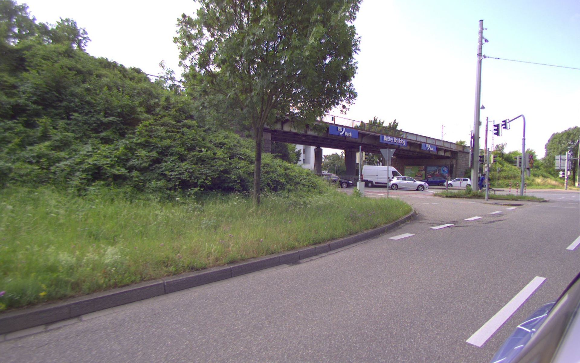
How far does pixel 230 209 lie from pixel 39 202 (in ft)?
15.3

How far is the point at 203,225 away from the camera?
7311 millimetres

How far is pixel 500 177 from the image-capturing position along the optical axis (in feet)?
176

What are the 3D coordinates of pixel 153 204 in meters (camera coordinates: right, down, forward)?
(-3.89, 0.76, 8.78)

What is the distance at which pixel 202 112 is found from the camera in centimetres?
951

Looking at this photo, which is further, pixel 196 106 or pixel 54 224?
pixel 196 106

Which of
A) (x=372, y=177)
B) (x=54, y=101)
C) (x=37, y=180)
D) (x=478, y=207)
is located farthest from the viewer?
(x=372, y=177)

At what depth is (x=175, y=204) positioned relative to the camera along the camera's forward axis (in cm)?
909

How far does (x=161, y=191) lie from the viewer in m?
10.1

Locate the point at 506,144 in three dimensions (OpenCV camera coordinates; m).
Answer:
(48.30, -7.05, 65.84)

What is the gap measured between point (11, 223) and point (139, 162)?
17.1 ft

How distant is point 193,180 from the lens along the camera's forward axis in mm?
10219

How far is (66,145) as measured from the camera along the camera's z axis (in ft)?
33.9

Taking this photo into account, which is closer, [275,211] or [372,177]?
[275,211]

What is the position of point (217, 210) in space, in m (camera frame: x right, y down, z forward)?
(-2.01, 0.92, 8.77)

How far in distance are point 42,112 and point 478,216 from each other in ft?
57.4

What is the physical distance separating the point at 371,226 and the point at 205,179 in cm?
662

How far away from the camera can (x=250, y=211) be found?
30.3ft

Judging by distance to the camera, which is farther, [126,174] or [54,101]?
[54,101]

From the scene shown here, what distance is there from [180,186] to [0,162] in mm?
4823

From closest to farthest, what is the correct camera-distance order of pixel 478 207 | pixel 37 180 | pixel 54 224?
pixel 54 224
pixel 37 180
pixel 478 207

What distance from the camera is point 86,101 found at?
12.1m

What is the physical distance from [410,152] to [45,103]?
50375 mm
